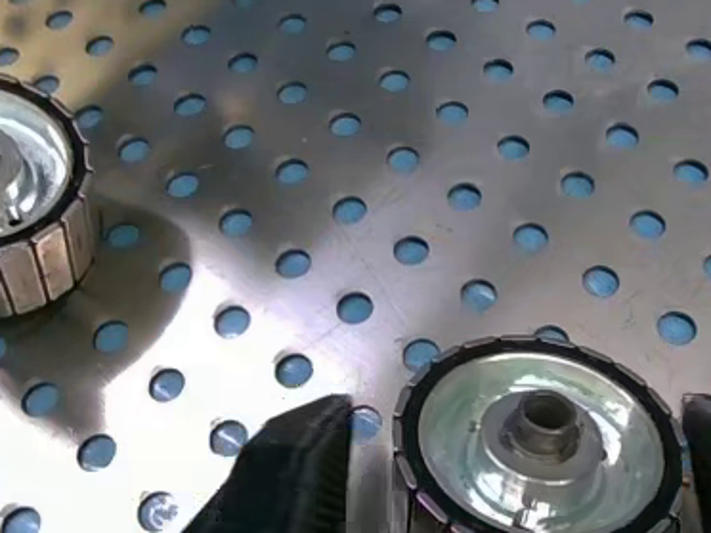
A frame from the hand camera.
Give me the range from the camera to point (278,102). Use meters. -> 0.16 m
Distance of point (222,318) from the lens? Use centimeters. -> 13 cm
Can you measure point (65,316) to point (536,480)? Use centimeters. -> 9 cm
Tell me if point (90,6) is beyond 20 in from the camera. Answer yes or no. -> no
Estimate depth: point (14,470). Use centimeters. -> 12 cm
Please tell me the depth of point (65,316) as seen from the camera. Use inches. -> 5 in
